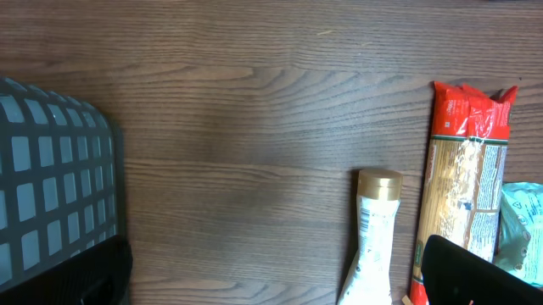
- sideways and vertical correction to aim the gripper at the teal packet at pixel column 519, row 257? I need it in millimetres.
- 291 mm right, 180 mm down.
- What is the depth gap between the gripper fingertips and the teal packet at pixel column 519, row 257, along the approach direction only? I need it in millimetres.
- Roughly 165 mm.
